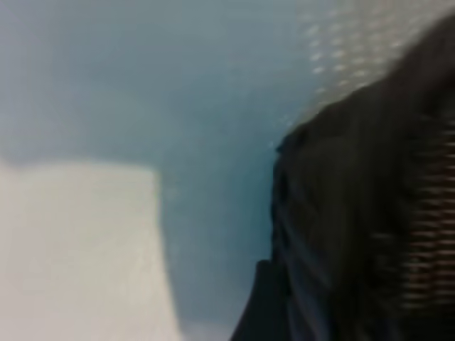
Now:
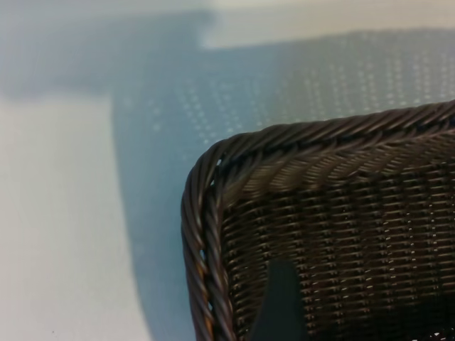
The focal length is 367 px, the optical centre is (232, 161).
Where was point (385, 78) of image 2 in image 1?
out of view
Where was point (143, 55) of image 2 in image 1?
out of view
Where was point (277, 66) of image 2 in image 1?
out of view
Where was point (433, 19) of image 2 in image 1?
out of view
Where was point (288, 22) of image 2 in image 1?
out of view
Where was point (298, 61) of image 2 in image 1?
out of view
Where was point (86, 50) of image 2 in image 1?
out of view
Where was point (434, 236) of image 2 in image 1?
out of view
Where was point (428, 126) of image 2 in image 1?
out of view
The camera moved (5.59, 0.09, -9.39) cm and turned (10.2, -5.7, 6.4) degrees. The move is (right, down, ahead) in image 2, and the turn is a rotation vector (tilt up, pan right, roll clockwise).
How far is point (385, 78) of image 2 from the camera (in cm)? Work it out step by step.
Same point in image 1: out of view, so can't triangulate
Estimated depth ≈ 29.0 cm
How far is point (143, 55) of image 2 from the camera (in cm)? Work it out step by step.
Same point in image 1: out of view, so can't triangulate
Estimated depth ≈ 24.5 cm
